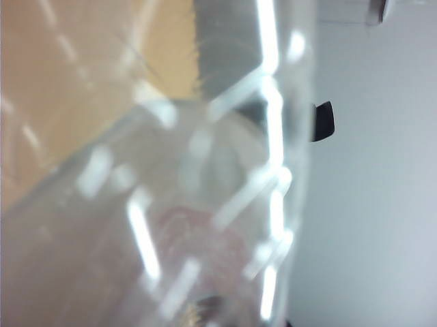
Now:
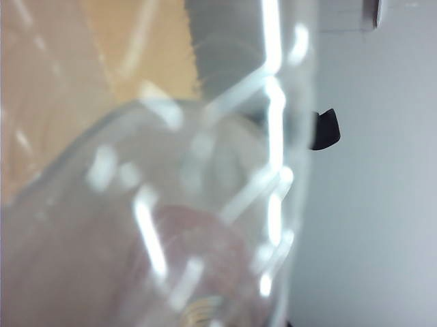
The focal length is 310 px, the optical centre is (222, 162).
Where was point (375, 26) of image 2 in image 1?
[380, 21]
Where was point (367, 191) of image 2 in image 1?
[356, 187]
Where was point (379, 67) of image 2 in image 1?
[381, 64]
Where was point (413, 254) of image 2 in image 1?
[396, 252]
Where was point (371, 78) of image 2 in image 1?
[371, 74]
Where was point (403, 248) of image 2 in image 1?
[386, 246]
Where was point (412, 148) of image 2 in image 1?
[405, 148]
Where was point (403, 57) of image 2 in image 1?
[405, 55]
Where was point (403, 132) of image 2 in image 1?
[398, 131]
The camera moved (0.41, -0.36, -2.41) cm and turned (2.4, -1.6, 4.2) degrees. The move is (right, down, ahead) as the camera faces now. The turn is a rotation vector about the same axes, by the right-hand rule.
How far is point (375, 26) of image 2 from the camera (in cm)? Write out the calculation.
Match in image 1: (380, 21)
Lens distortion: small
Corrected for the turn = (380, 21) rotated by (-2.4, 1.6, -4.2) degrees = (378, 23)
Shift in x = 378 - 375 = 3 px, too small to triangulate
Depth ~ 159.8 cm
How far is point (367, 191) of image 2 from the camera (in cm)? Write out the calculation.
Match in image 1: (356, 187)
Lens distortion: small
Corrected for the turn = (356, 187) rotated by (-2.4, 1.6, -4.2) degrees = (369, 190)
Shift in x = 369 - 367 = 2 px, too small to triangulate
Depth ~ 167.1 cm
